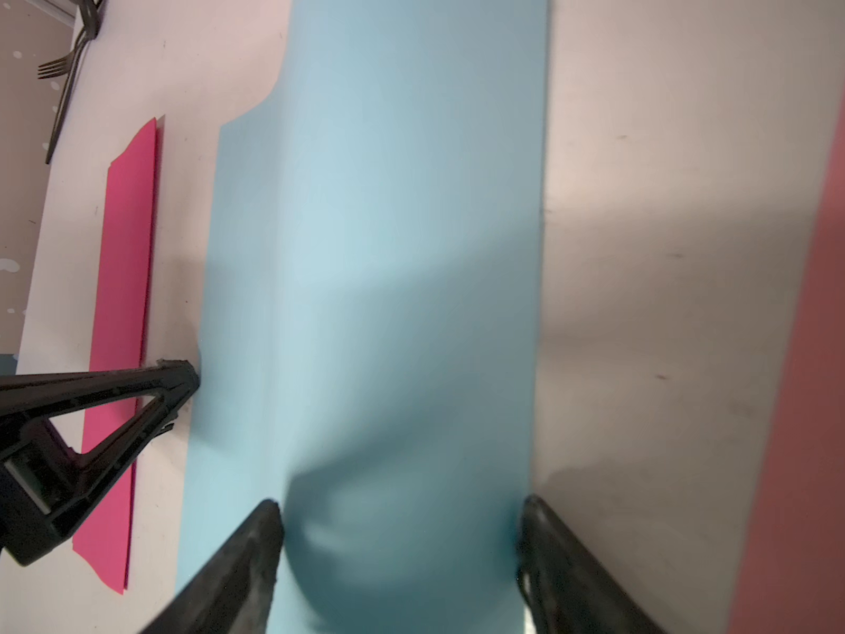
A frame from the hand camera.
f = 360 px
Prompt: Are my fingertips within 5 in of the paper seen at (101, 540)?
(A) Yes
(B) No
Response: (B) No

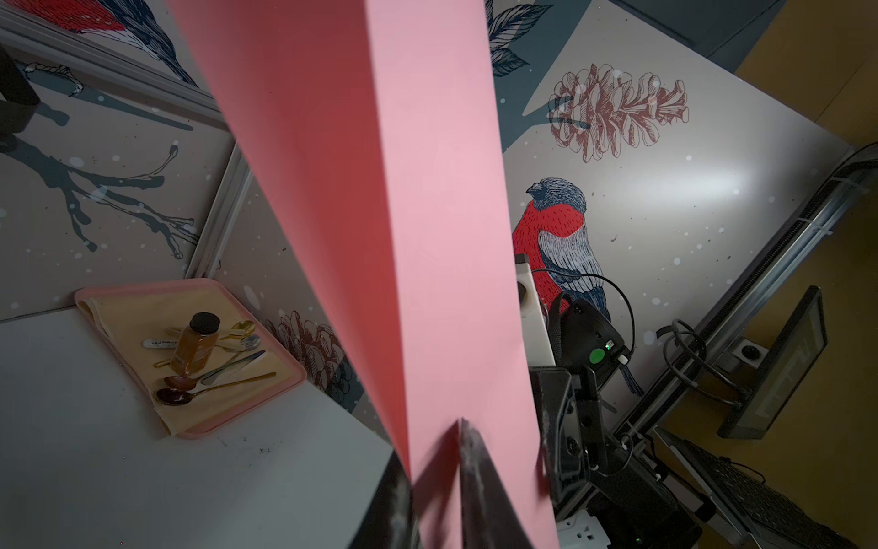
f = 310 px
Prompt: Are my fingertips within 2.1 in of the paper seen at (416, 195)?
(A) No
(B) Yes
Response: (A) No

